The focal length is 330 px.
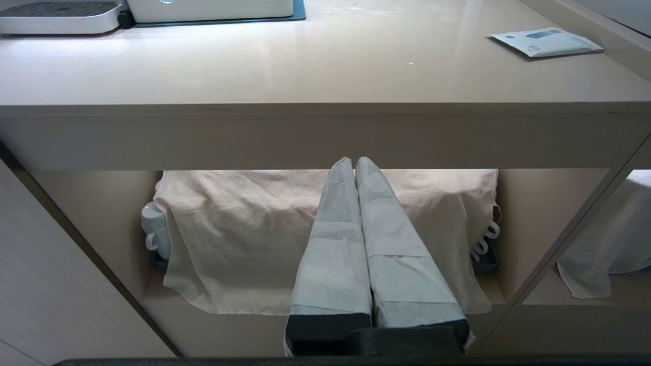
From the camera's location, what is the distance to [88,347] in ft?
2.84

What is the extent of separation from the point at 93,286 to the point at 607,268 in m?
1.08

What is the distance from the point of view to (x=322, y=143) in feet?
1.34

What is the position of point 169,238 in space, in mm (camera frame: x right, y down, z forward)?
(-336, 110, 703)

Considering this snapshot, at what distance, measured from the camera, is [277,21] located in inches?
23.00

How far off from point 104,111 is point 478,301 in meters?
0.76

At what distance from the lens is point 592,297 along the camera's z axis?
29.01 inches

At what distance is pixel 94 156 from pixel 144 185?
31.2 centimetres

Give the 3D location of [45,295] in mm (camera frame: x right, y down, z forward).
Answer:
(-576, 221, 668)

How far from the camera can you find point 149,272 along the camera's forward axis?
2.482ft

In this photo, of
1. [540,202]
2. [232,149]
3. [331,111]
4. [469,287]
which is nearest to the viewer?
[331,111]

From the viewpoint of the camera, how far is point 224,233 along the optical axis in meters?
0.71

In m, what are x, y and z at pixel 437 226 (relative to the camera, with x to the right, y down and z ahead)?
(0.224, 0.082, 0.676)

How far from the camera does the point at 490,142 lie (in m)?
0.41

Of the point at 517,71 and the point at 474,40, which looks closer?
the point at 517,71

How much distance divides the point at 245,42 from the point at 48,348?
3.184 feet

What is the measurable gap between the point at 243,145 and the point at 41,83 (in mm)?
269

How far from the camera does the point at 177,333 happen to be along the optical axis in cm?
83.6

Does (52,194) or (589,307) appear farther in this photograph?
(589,307)

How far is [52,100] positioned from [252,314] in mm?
543

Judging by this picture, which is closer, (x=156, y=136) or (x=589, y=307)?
(x=156, y=136)

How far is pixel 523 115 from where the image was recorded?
1.244 feet

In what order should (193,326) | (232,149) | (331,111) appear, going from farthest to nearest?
(193,326)
(232,149)
(331,111)
